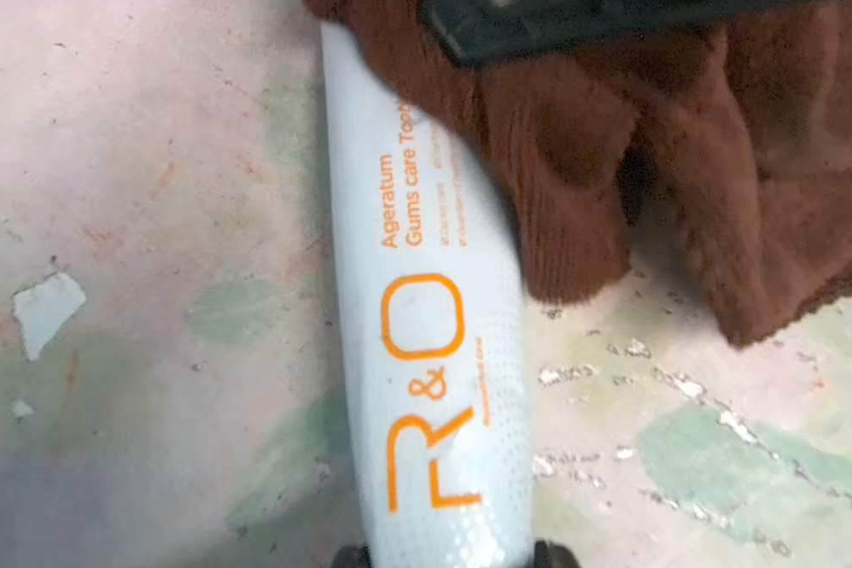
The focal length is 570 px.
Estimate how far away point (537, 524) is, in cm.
11.2
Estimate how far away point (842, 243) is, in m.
0.110
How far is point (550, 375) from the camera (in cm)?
11.8
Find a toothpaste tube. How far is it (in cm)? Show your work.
Pixel: (430, 294)
Edges: (344, 368), (522, 356)
Size in pixels = √((522 − 344)² + (368 − 356)²) = 178 px
Actual size ≈ 3.1 cm
Distance = focal length × actual size / size in pixels = 570 × 3.1 / 178 = 9.9 cm
